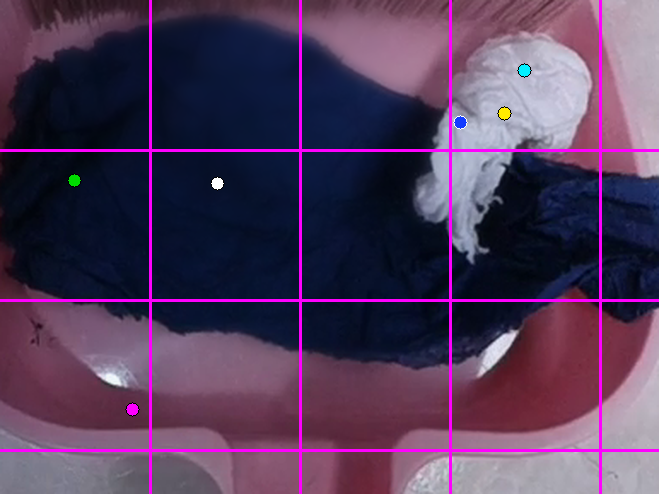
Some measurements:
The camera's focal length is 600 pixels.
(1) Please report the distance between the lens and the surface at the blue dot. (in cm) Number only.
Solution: 10.7
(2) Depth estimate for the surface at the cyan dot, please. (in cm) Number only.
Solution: 11.3
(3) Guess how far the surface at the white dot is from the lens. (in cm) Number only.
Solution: 11.0
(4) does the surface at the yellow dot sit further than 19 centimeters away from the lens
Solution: No
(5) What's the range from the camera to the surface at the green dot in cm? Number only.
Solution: 10.8
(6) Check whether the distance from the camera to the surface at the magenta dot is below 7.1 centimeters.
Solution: No
